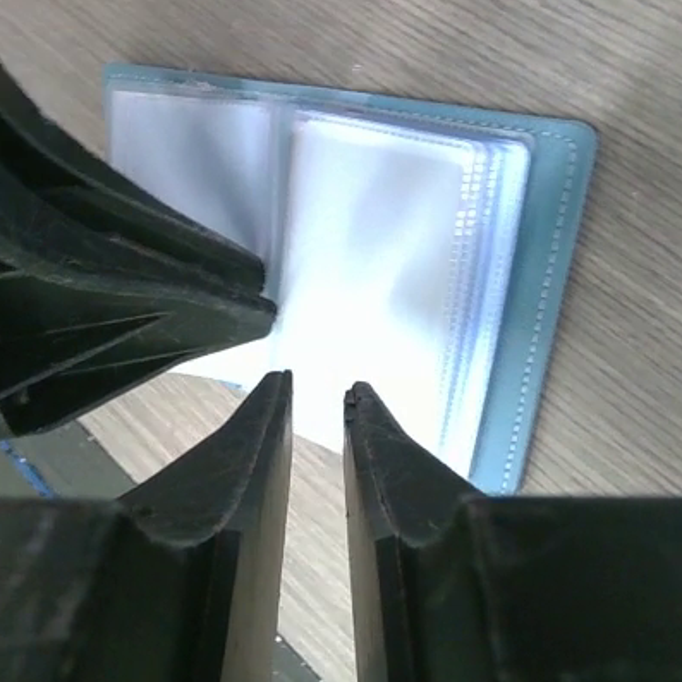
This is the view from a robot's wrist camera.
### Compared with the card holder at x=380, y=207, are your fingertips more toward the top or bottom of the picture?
bottom

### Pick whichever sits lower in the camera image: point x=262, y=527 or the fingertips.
point x=262, y=527

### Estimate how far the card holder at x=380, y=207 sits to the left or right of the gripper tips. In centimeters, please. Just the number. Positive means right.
+1.6

